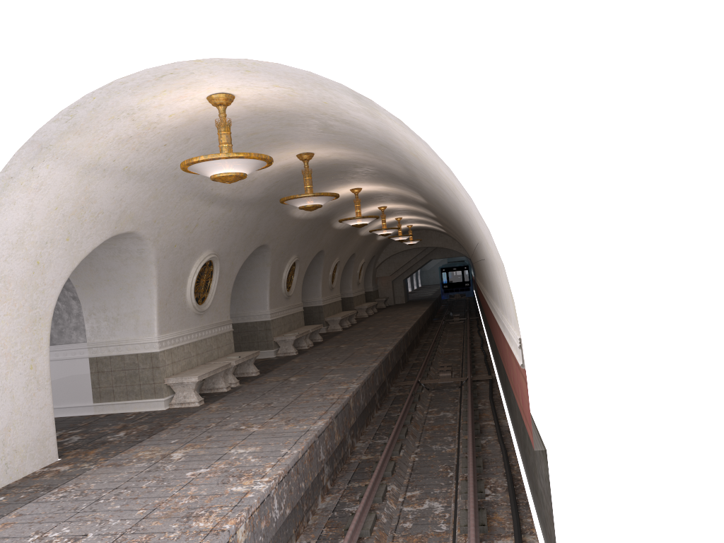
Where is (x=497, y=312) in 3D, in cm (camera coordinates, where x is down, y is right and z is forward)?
(60, 196, 909)

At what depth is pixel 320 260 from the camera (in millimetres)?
21761

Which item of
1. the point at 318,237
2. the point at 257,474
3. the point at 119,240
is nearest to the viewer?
the point at 257,474

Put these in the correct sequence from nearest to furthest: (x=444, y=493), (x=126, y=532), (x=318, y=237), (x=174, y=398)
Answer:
(x=126, y=532)
(x=444, y=493)
(x=174, y=398)
(x=318, y=237)

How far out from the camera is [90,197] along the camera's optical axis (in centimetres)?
760

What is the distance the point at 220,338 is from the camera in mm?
13029

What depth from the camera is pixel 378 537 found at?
23.2ft

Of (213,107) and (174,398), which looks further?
(174,398)

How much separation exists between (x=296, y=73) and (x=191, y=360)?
23.8 feet

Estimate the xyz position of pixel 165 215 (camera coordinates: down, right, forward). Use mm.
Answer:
(-858, -3006, 9572)

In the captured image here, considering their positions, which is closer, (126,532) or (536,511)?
(126,532)

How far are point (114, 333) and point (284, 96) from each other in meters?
5.78

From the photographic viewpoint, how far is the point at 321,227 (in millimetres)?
18509

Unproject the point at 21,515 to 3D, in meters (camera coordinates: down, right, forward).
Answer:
(2.26, -3.15, 5.81)

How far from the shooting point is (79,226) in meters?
7.76

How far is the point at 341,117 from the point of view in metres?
7.41

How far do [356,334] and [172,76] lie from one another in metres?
14.8

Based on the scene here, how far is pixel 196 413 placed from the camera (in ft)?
32.4

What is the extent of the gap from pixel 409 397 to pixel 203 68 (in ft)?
29.9

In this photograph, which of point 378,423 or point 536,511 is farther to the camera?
point 378,423

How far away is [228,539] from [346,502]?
3.48 metres

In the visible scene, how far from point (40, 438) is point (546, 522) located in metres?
5.81

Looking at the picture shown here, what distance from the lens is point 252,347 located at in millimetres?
16474
